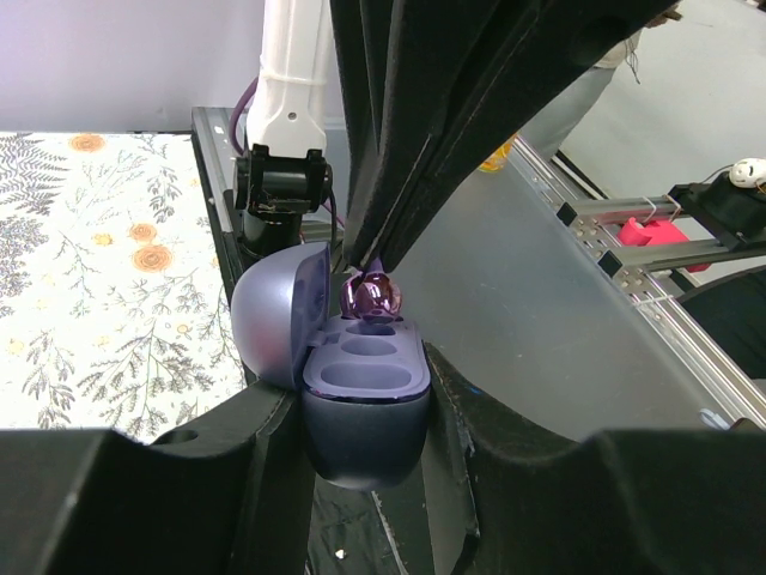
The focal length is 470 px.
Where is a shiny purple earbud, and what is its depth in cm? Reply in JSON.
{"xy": [371, 296], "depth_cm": 12.5}
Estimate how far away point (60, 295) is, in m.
0.426
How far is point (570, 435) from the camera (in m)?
0.464
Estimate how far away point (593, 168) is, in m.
2.333
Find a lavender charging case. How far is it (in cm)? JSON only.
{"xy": [360, 376], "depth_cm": 10.0}
